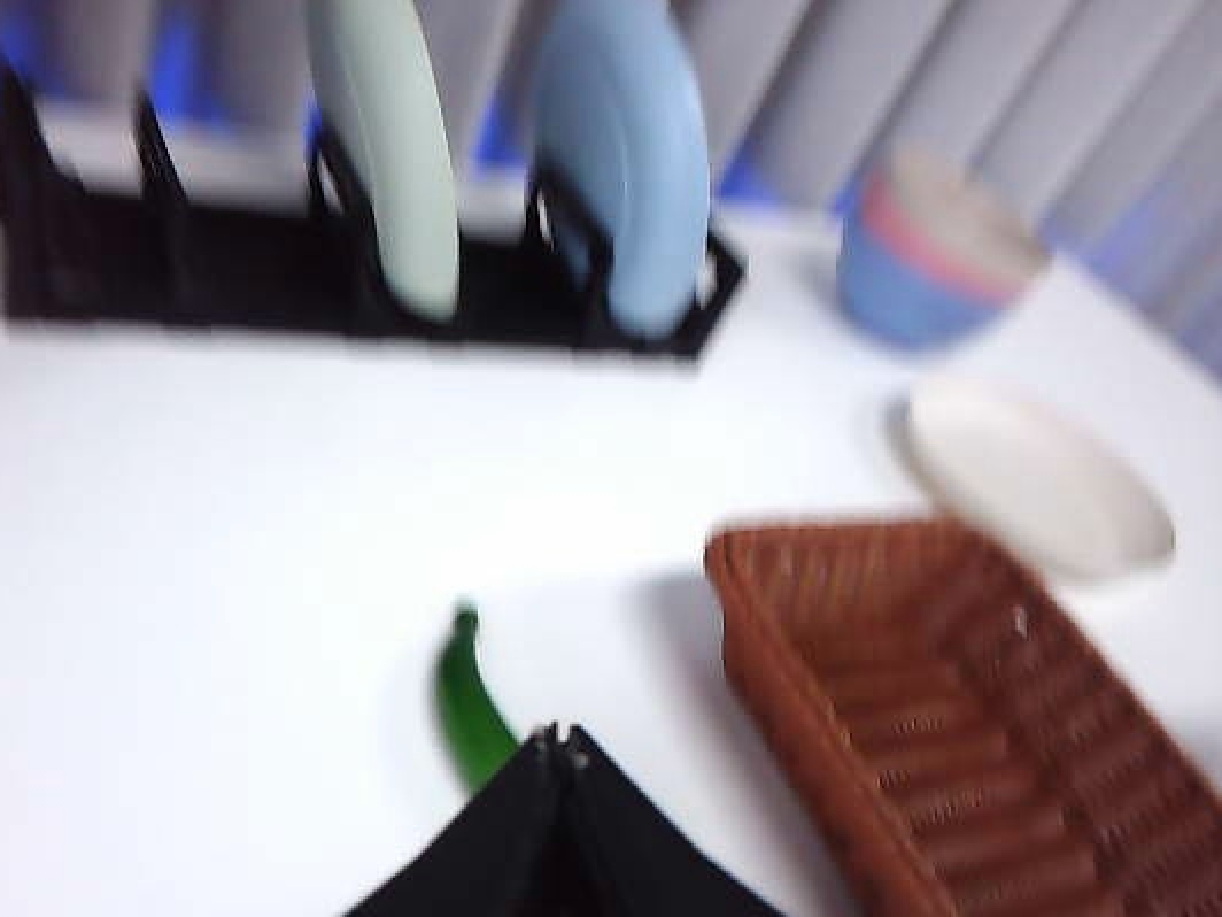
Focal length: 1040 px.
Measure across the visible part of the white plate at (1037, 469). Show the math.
Physical size ≈ 19.6 cm
Opposite edges: (904, 398), (1164, 564)
Size in the image = sqrt((1164 - 904)^2 + (564 - 398)^2) = 308 px
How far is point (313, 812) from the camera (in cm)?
37.0
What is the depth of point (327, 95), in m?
0.550
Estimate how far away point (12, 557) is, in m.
0.397
